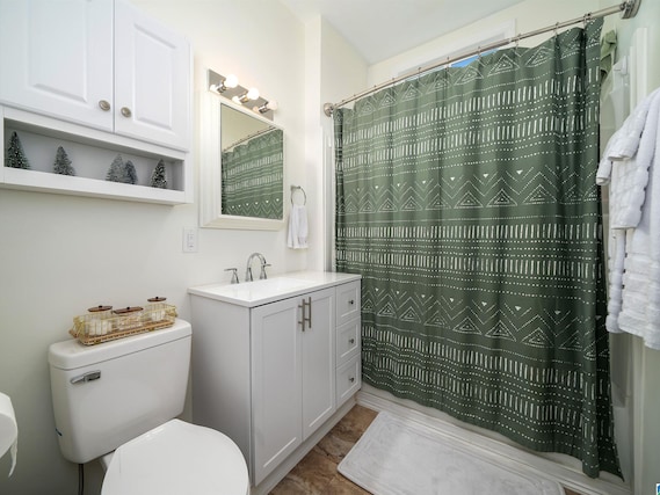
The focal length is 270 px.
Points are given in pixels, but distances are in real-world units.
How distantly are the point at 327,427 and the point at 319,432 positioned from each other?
0.28ft

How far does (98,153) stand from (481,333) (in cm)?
203

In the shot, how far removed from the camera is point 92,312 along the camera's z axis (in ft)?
3.11

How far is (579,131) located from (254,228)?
1.73 metres

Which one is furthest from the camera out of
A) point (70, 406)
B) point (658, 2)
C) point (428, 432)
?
point (428, 432)

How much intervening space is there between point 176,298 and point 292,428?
859mm

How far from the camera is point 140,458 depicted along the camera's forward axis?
828 mm

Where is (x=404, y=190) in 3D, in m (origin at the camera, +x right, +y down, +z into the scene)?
(0.47, -0.37, 1.76)

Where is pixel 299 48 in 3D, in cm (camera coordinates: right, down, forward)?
(-24, -152, 202)

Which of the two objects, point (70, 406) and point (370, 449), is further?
point (370, 449)

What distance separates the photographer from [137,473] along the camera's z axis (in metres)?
0.77

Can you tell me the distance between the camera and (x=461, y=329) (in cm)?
159

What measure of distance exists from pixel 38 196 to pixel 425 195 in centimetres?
181

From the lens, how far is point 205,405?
1.27 meters

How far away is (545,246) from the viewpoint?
4.50ft

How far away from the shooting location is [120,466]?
0.79 m

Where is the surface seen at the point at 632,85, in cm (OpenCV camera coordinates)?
(121, -66, 115)

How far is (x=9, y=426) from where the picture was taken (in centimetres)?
52

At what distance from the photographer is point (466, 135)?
5.08 feet

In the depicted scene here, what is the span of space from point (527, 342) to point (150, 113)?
79.6 inches

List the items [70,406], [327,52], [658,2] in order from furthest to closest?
[327,52], [658,2], [70,406]

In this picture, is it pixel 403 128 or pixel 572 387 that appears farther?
pixel 403 128

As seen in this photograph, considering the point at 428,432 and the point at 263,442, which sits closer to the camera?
the point at 263,442
